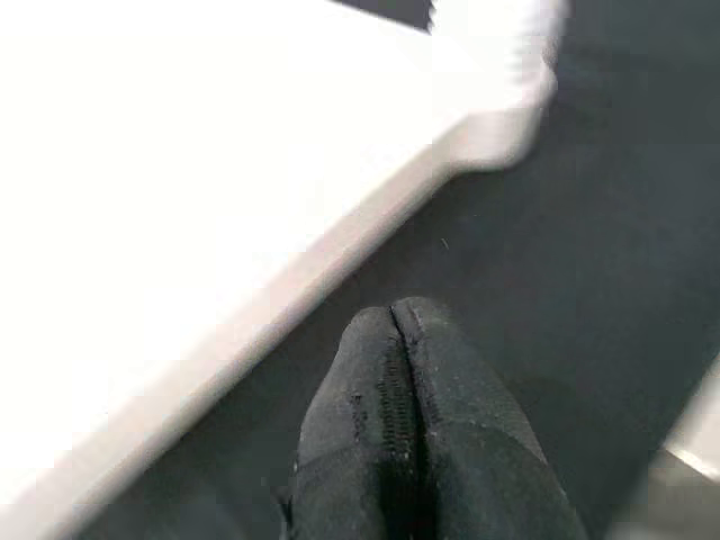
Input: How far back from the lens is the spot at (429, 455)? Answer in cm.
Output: About 6.1 cm.
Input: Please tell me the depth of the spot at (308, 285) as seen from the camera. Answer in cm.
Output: About 17.7 cm.
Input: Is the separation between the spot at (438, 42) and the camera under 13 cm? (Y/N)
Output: N.
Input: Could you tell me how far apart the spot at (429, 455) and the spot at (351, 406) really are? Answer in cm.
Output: About 1.3 cm.
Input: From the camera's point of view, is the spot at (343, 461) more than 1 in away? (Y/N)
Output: Y.
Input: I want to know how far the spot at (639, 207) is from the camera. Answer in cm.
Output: About 20.7 cm.
